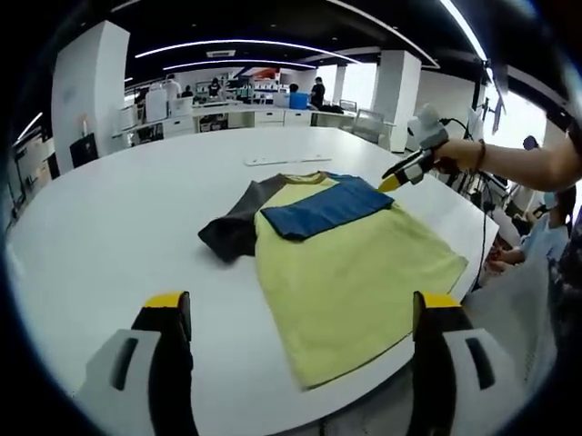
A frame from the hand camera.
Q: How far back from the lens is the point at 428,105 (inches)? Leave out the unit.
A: 9.7
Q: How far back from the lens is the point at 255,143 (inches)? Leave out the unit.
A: 29.6
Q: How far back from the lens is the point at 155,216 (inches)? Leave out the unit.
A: 12.3
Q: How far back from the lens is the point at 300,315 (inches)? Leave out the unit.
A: 8.0
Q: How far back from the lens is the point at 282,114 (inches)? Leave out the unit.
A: 90.6
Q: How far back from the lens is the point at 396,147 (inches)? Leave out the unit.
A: 165.9
